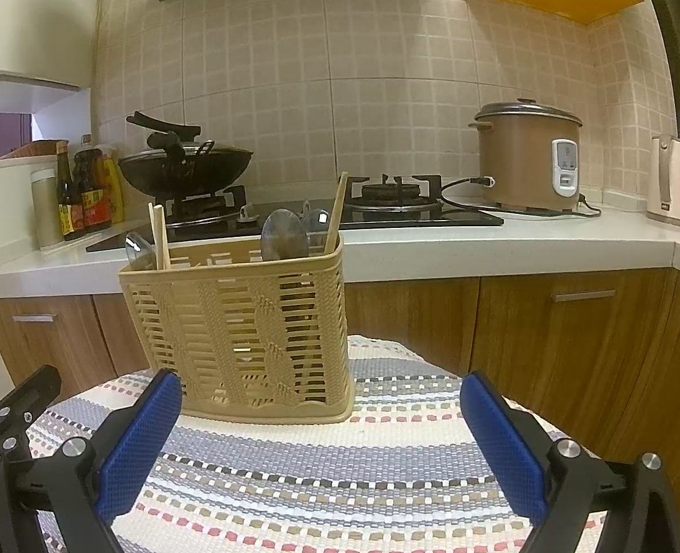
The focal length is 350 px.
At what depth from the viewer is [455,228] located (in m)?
0.483

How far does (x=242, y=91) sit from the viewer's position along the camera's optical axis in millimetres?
873

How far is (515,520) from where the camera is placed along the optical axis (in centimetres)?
15.6

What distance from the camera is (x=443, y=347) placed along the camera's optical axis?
48.1 centimetres

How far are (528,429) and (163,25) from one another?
4.127 ft

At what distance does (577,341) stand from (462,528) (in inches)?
18.41

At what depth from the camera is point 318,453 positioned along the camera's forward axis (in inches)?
9.36

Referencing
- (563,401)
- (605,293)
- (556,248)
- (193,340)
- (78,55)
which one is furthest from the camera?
(78,55)

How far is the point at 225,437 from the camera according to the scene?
0.843 feet

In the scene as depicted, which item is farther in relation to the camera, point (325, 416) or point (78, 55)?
point (78, 55)

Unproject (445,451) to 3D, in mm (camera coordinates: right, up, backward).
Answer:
(80, -129, -225)

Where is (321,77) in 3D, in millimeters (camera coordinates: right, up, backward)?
(-47, 566, -865)

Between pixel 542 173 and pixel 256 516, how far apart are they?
2.456 ft

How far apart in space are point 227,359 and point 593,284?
0.539 meters

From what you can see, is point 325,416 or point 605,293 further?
point 605,293

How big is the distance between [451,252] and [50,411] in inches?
20.49

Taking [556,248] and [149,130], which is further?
[149,130]

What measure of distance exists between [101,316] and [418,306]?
49.2 cm

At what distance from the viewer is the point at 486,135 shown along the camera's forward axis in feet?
2.295

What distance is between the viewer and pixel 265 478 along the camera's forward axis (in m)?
0.216

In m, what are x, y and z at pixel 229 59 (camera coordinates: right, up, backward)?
(-0.319, 0.645, -0.837)

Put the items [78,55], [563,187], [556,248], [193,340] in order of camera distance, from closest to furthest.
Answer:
1. [193,340]
2. [556,248]
3. [563,187]
4. [78,55]

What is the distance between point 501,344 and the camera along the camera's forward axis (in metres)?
0.483
